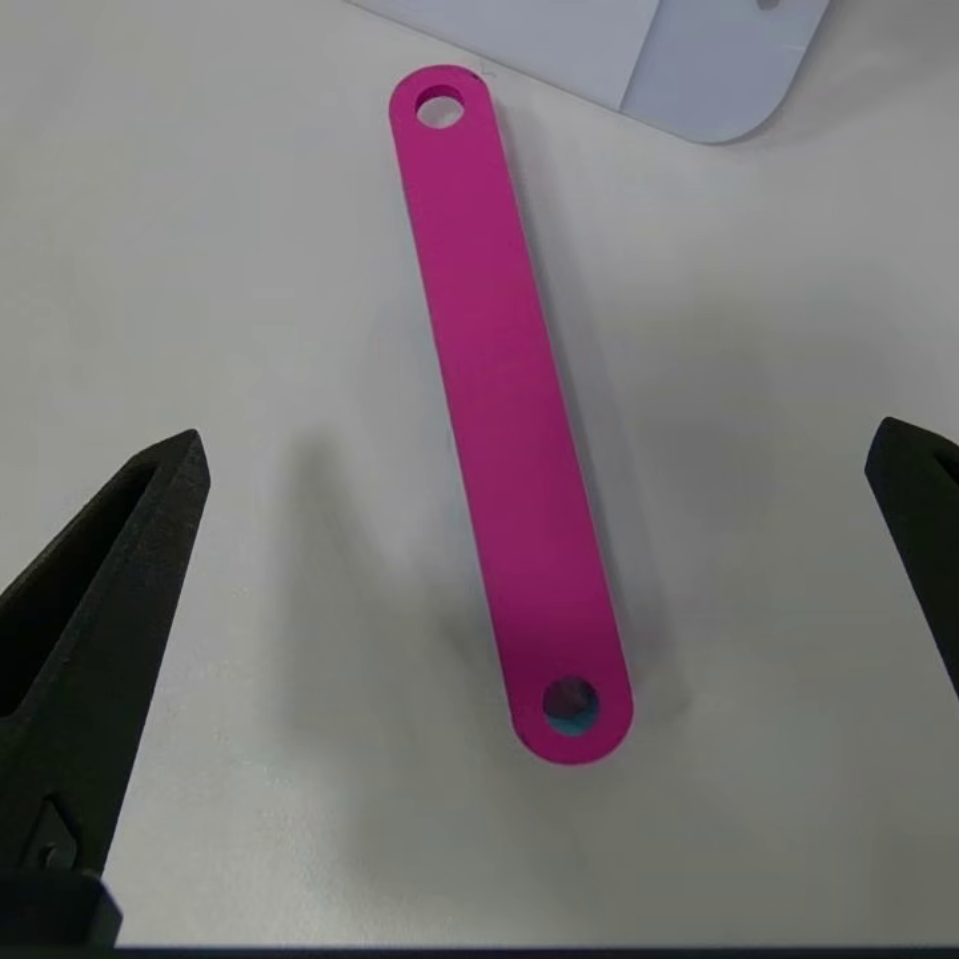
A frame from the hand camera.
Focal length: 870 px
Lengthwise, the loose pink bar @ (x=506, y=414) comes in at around 13 cm.
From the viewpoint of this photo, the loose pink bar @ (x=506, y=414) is 15 cm away.
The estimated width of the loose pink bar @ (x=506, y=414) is 2 cm.
